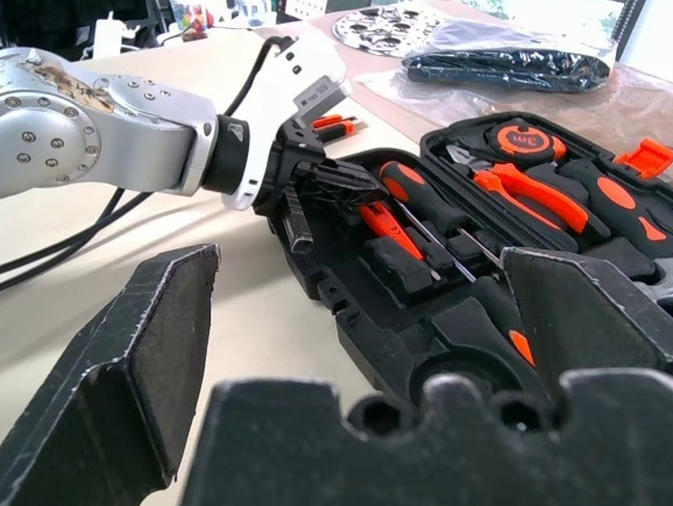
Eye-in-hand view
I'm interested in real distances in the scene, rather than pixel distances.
Compute the norm of the vector from the spot at (644, 357) to the spot at (574, 209).
Approx. 32.4 cm
Which is the closer of the two, the spot at (522, 194) or the spot at (169, 309)?
The spot at (169, 309)
Checking: how far is the spot at (632, 16) from my camera right now?
Approx. 81.1 cm
Range to the spot at (446, 191)?
Approx. 37.0 cm
Depth estimate for the spot at (644, 357), please.
Approx. 6.2 cm
The spot at (574, 209) is how far from the camera?
Approx. 35.0 cm
